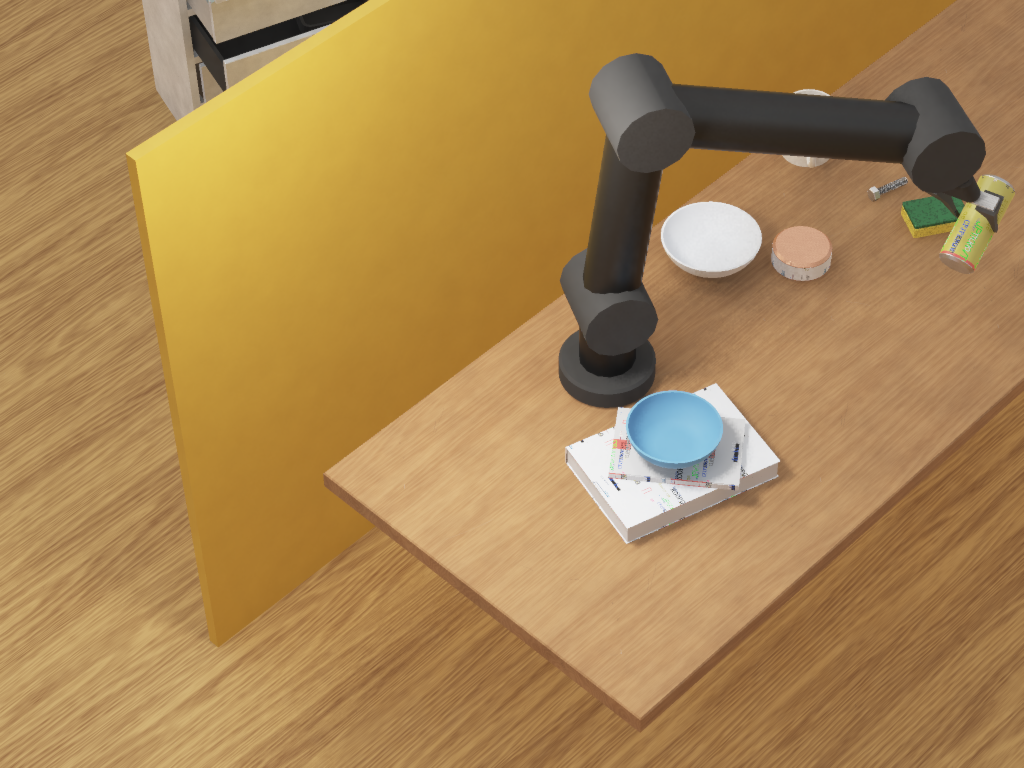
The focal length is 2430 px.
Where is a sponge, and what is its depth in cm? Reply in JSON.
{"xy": [929, 216], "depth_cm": 350.9}
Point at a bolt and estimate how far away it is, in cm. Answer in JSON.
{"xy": [886, 188], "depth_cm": 356.7}
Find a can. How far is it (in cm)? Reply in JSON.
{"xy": [801, 253], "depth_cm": 344.6}
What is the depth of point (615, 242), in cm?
311.0
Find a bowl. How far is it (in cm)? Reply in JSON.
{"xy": [674, 429], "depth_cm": 320.9}
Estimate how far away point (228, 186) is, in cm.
325.9
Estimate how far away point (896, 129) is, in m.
3.043
